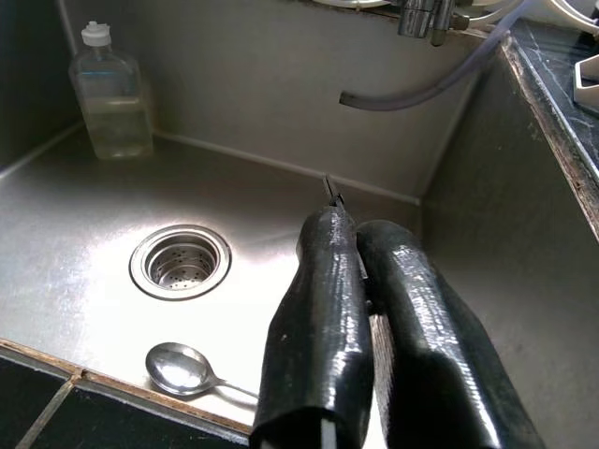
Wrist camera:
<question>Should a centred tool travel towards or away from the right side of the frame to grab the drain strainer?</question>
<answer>away from</answer>
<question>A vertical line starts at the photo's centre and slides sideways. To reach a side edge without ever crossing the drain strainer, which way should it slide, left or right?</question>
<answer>right</answer>
